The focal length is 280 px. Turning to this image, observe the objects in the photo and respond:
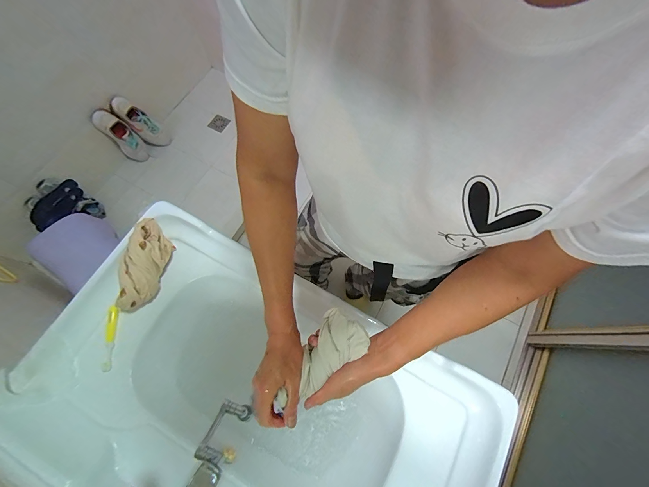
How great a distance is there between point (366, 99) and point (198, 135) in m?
1.808

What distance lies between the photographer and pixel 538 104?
0.502ft

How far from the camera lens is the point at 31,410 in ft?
1.611

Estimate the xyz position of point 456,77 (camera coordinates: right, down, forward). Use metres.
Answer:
(0.076, -0.095, 0.161)

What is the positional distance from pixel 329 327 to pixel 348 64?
32.7 centimetres

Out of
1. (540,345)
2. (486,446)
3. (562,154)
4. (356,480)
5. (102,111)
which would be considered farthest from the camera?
(102,111)

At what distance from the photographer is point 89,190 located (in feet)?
4.478

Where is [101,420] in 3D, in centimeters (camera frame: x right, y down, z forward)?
(-41.9, 33.3, 52.8)

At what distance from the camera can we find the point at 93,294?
56.2 cm

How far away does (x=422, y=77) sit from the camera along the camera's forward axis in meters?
0.170

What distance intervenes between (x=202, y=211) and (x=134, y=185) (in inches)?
14.31

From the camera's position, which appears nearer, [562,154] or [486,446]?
[562,154]

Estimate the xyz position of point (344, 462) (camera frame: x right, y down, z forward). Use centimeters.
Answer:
(4.0, 43.2, 55.5)

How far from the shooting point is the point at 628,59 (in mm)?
128

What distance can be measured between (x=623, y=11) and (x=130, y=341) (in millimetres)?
732

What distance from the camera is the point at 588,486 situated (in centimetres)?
82.2

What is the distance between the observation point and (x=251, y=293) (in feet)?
2.305

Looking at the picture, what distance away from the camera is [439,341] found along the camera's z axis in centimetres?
36.8

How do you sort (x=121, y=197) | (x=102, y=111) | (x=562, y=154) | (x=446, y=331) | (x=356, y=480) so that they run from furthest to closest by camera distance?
(x=121, y=197) > (x=102, y=111) > (x=356, y=480) > (x=446, y=331) > (x=562, y=154)

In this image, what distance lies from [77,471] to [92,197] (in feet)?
4.319

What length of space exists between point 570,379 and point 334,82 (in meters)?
1.348

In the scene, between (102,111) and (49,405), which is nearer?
(49,405)

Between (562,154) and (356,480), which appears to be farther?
(356,480)
